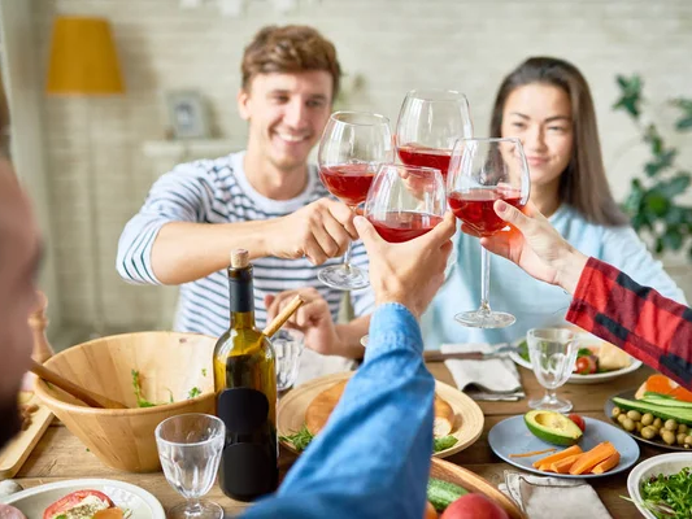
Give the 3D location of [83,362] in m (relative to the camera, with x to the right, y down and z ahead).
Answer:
(-0.51, 0.20, 1.47)

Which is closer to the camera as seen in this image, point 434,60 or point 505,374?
point 505,374

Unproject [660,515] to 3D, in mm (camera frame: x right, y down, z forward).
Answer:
(488, 399, 1164)

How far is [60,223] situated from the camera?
4.45m

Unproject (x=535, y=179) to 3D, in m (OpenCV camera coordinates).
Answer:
(0.62, -0.26, 2.47)

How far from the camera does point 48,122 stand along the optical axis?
14.1 feet

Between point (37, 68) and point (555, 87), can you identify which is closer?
point (555, 87)

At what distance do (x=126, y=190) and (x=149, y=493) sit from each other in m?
3.41

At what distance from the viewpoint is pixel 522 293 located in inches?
98.9

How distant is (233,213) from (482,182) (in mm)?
1204

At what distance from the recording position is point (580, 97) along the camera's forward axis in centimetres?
242

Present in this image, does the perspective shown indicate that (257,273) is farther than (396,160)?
Yes

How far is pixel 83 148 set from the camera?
4.34m

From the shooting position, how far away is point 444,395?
1616 millimetres

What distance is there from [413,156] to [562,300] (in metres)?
1.29

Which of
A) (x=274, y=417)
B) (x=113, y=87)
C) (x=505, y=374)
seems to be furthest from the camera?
(x=113, y=87)

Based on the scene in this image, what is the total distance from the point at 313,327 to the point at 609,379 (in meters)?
0.72

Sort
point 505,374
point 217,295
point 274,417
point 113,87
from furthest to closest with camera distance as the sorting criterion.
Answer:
point 113,87 → point 217,295 → point 505,374 → point 274,417

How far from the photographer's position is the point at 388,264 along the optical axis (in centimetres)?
105

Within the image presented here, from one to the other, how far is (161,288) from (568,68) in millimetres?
2849

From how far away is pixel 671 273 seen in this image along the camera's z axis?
14.8 ft

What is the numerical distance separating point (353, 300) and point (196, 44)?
91.1 inches

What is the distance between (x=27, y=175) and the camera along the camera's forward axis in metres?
4.11
